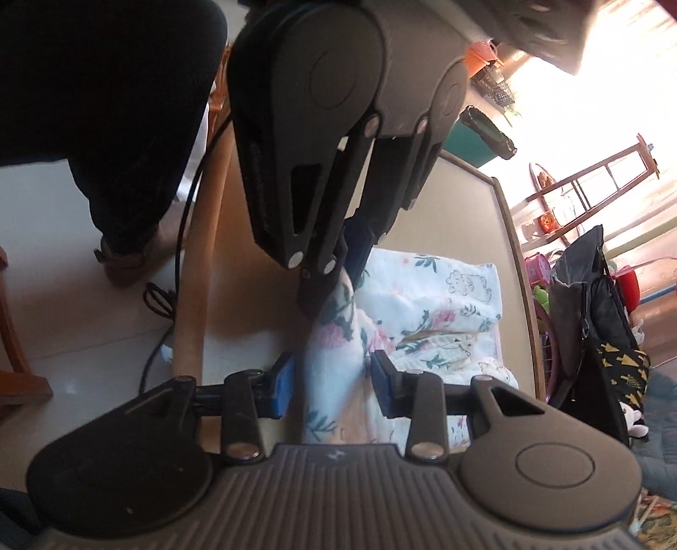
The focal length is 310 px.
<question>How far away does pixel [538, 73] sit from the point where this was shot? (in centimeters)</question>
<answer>199.8 cm</answer>
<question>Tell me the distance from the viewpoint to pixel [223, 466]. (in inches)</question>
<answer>2.1 in</answer>
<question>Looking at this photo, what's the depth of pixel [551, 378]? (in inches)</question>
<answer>23.1 in</answer>
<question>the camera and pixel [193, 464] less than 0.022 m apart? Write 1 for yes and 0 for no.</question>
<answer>0</answer>
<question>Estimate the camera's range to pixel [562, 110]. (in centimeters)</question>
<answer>200.7 cm</answer>
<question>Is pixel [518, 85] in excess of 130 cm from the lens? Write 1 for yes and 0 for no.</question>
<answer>1</answer>
